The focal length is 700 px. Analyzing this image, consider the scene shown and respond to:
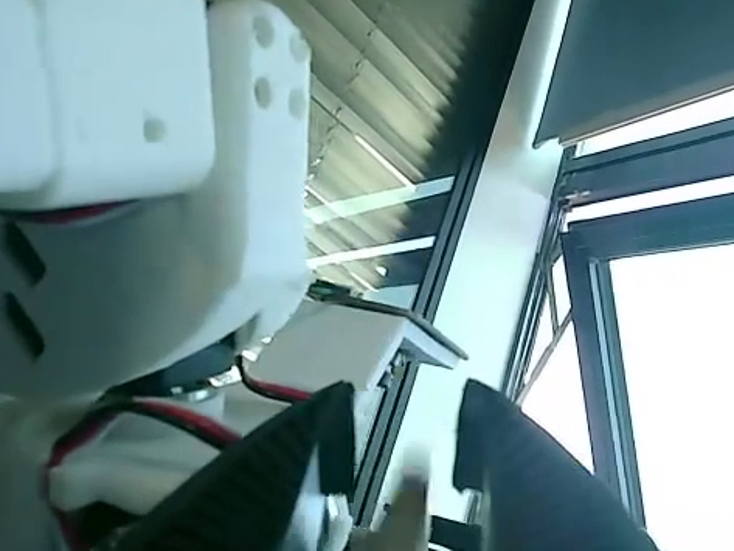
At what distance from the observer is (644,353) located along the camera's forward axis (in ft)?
3.24

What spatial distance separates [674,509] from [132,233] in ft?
3.30

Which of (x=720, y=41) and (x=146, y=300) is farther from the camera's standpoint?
(x=720, y=41)

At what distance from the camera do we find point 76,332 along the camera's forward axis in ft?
0.45

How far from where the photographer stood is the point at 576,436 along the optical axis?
1044 mm

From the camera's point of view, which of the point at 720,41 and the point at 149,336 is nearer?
the point at 149,336

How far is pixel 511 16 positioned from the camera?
1.02 metres

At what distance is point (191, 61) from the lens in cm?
11.5

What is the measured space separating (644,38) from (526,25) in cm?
23.5

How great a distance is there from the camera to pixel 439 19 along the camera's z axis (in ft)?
3.04

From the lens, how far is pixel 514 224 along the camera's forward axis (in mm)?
991

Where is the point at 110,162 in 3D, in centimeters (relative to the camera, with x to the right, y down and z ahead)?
(-3.8, -1.7, 10.6)

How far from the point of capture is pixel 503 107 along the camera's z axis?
3.240 ft

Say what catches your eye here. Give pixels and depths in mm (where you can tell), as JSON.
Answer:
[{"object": "slatted ceiling", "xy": [359, 51], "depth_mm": 839}, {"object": "bright window", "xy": [733, 407]}]

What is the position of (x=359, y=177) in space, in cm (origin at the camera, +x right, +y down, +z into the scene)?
(-0.9, -11.8, 84.5)

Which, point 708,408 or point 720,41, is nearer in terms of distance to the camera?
point 720,41

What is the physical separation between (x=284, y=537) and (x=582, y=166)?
39.68 inches

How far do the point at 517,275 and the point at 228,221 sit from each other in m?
0.89
